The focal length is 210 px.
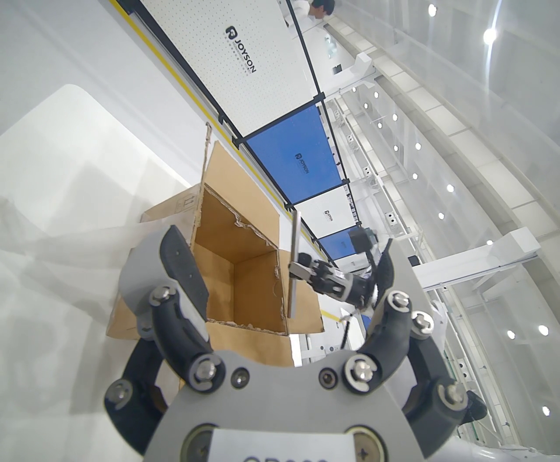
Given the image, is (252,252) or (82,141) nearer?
(82,141)

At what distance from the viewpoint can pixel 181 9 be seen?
1.60 meters

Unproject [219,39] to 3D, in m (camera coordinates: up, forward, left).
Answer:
(1.739, 1.793, 0.592)

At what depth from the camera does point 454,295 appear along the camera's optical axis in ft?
21.16

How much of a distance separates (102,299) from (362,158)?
7448 millimetres

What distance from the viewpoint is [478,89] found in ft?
13.21

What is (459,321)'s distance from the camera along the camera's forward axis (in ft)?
20.51

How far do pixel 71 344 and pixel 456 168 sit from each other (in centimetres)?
696.8

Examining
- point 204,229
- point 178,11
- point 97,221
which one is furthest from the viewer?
point 178,11

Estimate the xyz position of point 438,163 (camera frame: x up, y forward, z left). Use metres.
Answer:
(1.840, 5.518, -4.172)

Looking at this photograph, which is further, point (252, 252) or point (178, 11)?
point (178, 11)

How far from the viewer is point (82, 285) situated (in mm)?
293

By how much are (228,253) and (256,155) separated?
2508 millimetres

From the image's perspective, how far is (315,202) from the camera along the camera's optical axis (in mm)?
3728

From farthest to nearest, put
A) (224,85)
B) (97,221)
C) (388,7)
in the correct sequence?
1. (388,7)
2. (224,85)
3. (97,221)

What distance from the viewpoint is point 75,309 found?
275 millimetres

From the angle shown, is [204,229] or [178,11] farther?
[178,11]

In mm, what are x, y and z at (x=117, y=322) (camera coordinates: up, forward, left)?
(-135, 297, 248)

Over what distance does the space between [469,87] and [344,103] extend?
3810 mm

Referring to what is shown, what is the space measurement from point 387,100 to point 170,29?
6931 mm

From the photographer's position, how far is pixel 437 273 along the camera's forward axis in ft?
16.70

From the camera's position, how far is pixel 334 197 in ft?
12.01

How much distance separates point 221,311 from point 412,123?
7.34 metres
